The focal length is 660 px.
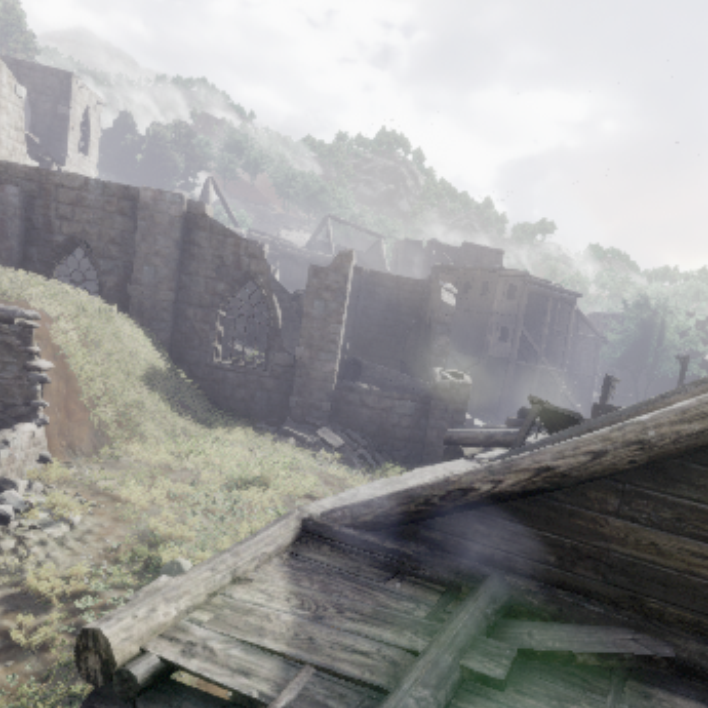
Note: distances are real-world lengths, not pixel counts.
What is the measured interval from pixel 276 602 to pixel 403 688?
5.24 feet

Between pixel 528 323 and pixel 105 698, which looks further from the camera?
pixel 528 323

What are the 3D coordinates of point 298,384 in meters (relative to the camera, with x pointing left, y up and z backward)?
(1.73, -1.19, -22.93)

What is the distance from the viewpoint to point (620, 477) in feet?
16.5

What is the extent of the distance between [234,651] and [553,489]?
9.22 ft

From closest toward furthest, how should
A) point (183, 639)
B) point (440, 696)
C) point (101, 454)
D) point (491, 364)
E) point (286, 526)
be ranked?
point (440, 696) → point (183, 639) → point (286, 526) → point (101, 454) → point (491, 364)

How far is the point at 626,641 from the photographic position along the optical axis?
4581 mm

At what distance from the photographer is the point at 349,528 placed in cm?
638

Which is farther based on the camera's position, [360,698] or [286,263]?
[286,263]

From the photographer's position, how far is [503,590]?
212 inches

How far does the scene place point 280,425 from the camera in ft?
73.8

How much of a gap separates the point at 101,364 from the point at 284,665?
44.7ft

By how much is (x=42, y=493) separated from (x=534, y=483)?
36.5 feet

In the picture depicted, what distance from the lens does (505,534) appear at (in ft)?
18.4

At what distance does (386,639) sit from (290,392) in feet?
61.2

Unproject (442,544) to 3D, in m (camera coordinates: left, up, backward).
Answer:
(-0.83, -1.81, -5.95)

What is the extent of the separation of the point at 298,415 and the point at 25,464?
33.0 ft

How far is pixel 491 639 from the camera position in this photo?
4.72 metres

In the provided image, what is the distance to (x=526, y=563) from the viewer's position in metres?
5.50

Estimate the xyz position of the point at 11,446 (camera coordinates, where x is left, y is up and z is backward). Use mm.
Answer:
(6273, -1867, -13482)

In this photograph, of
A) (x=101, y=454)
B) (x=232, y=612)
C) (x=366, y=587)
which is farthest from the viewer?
(x=101, y=454)

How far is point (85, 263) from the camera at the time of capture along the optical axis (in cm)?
3767

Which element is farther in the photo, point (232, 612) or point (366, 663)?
point (232, 612)
